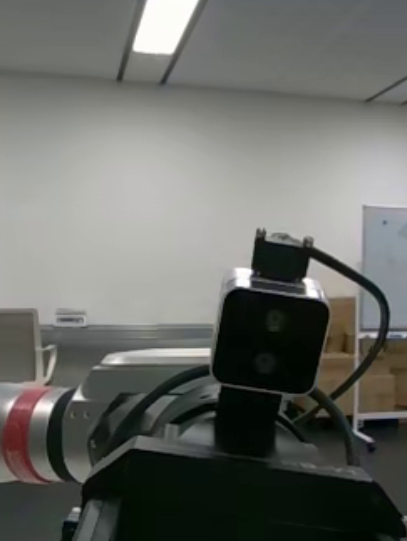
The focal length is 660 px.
The camera is separated from pixel (200, 491) by 0.23 m.
The depth of pixel (255, 479) is 0.23 m.
Subtracting the depth of pixel (32, 19) from that of pixel (377, 148) gives 1.57 m.
